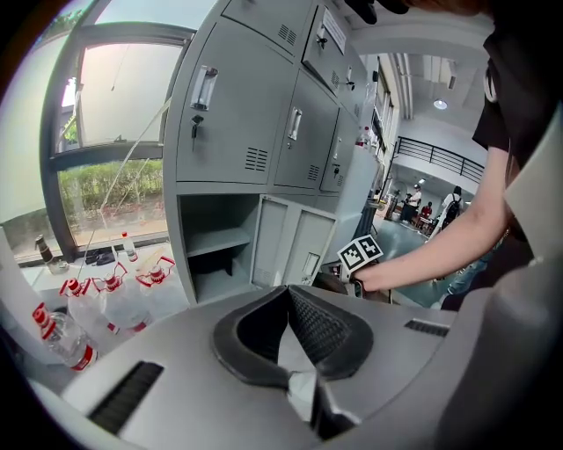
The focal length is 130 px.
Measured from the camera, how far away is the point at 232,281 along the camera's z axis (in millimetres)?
567

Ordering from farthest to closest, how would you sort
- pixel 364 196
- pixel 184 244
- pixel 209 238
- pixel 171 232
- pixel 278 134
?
pixel 364 196
pixel 209 238
pixel 278 134
pixel 184 244
pixel 171 232

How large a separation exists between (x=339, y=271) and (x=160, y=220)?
118.8 centimetres

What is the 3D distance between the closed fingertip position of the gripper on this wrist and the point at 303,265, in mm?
381

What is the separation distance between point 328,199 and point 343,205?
0.191 metres

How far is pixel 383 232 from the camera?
261.9 cm

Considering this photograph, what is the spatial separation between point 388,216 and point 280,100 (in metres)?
5.095

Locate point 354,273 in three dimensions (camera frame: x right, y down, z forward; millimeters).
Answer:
(182, 132, 308)

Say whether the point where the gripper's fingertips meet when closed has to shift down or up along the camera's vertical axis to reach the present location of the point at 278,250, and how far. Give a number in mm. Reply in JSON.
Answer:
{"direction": "down", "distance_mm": 50}

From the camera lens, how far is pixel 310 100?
377 millimetres

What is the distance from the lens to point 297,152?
45.3 cm

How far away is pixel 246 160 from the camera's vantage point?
345 mm

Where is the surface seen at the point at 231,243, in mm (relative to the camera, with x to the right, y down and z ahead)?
(-201, 78, 494)

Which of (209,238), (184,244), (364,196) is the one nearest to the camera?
(184,244)

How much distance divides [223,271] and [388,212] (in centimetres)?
512.1

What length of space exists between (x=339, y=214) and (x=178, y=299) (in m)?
1.096

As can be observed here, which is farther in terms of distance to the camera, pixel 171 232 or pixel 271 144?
pixel 271 144

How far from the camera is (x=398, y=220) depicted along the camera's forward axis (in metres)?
3.862

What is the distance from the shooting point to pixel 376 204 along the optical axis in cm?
126.8

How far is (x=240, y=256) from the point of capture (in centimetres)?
62.8

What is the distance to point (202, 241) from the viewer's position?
1.485 ft

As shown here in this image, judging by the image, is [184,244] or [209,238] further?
[209,238]

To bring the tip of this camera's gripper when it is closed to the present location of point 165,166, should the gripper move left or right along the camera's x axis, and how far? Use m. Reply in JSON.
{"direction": "left", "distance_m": 0.262}

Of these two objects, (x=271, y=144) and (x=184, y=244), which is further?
(x=271, y=144)

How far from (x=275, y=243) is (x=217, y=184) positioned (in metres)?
0.276

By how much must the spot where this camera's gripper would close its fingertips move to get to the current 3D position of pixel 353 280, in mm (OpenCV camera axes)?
(176, 101, 203)

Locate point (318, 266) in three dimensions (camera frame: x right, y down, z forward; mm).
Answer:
(121, 155, 448)
